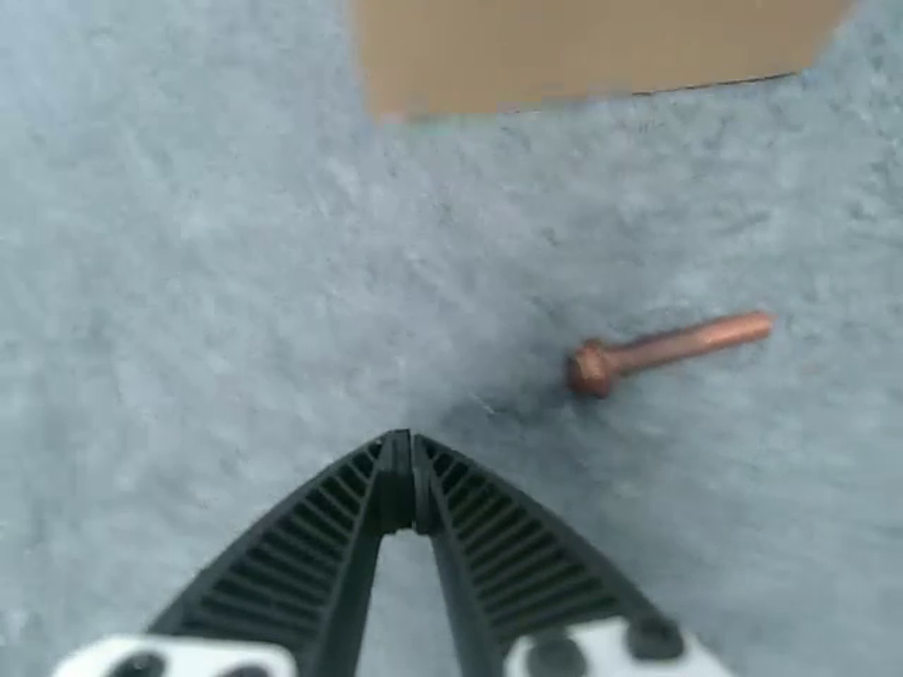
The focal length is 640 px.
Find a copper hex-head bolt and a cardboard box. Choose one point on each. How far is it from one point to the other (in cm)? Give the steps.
Copper hex-head bolt: at (597, 366), depth ~ 20.8 cm
Cardboard box: at (433, 55), depth ~ 23.8 cm
Difference in the image plane ~ 12.7 cm
Depth difference = 23.8 - 20.8 = 3.0 cm
Distance = sqrt(difference in the image plane**2 + depth difference**2) = sqrt(12.7**2 + 3.0**2) = 13.0 cm
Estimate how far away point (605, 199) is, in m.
0.250
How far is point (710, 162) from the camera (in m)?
0.257
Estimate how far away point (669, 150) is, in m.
0.260
